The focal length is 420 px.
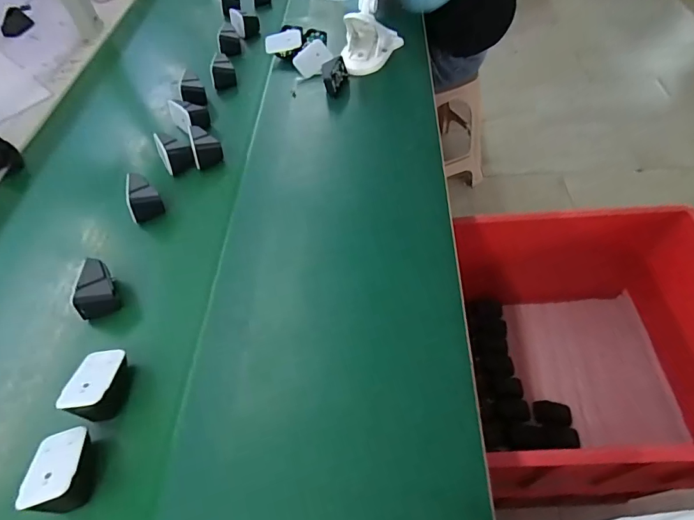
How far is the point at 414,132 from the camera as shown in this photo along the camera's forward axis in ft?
2.188

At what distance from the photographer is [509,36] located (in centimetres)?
213.4

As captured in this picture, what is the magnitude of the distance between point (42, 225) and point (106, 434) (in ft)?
1.282

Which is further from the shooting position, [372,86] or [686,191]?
[686,191]

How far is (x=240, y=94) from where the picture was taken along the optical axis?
0.783m

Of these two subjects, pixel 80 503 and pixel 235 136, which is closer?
pixel 80 503

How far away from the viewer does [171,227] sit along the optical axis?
1.983 ft

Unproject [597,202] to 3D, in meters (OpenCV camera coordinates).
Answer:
(1.083, -0.247, 1.748)

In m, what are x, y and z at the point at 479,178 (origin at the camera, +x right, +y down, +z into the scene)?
(0.499, -0.303, 1.534)

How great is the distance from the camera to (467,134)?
60.69 inches

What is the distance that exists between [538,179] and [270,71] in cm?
98.1

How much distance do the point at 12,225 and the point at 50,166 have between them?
144 millimetres

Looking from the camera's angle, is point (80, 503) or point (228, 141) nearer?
point (80, 503)

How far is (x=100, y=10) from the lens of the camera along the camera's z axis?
1026mm

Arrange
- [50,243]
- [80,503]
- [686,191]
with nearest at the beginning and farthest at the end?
[80,503], [50,243], [686,191]

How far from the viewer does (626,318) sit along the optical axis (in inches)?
34.80

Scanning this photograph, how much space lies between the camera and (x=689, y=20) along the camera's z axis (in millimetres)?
2065

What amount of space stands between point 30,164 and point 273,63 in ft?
1.475

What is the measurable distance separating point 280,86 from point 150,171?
273mm

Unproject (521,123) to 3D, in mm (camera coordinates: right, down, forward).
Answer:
(886, -688, 2069)

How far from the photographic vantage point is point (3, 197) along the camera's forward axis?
0.669m

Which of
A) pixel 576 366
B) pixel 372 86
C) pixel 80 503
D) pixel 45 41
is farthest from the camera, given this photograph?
pixel 45 41

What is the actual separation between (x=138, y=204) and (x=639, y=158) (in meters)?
1.683
